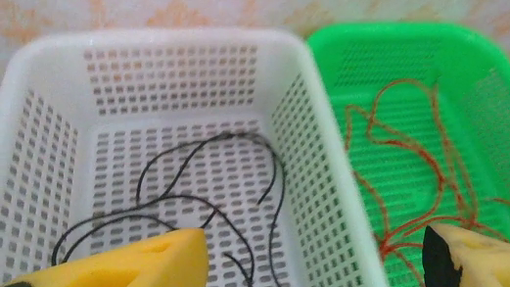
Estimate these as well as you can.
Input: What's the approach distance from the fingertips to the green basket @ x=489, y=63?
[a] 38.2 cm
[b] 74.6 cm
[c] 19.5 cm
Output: a
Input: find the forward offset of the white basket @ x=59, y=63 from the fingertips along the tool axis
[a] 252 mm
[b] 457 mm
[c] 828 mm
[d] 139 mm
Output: a
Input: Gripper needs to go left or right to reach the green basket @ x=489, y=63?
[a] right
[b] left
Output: a
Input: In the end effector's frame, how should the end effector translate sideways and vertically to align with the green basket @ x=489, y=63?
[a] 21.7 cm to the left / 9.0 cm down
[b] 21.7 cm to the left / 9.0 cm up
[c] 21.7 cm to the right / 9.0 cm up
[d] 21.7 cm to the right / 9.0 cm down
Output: d
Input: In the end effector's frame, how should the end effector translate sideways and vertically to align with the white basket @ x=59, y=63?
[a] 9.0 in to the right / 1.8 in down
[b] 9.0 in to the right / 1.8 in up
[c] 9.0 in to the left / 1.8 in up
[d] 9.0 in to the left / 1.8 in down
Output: d
